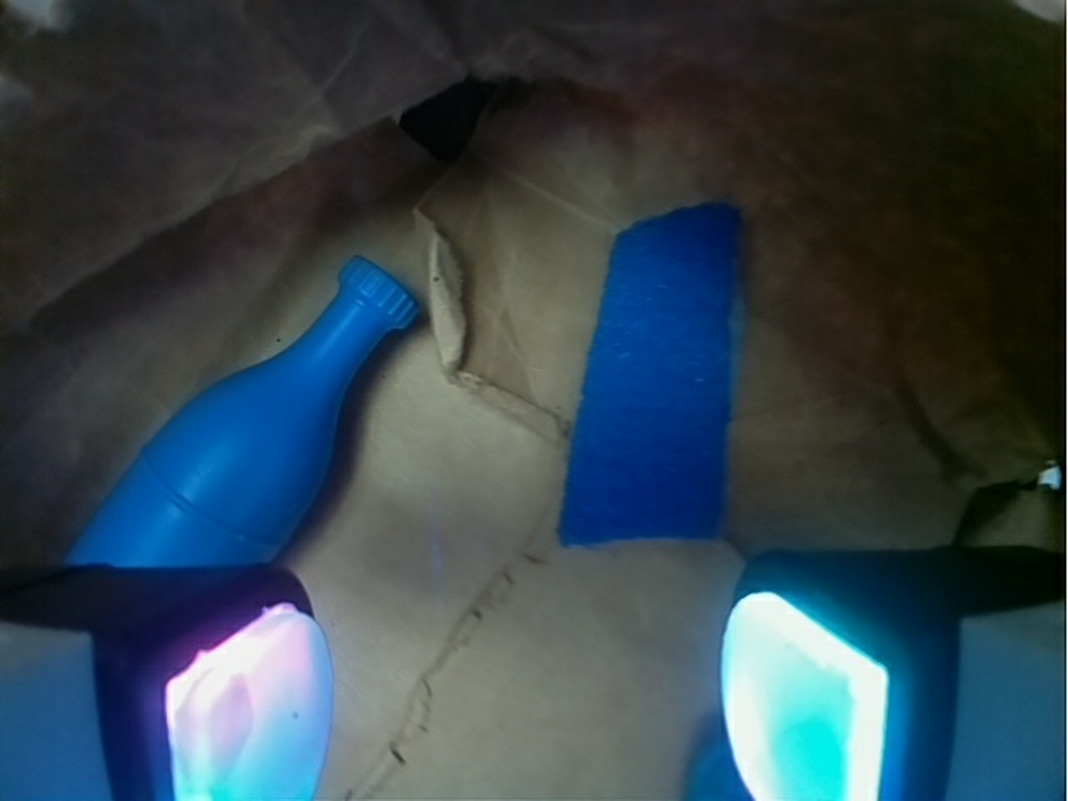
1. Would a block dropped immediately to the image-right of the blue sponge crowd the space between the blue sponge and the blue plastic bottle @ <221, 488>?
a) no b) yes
a) no
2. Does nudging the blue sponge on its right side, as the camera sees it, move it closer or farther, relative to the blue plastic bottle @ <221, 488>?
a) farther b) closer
b) closer
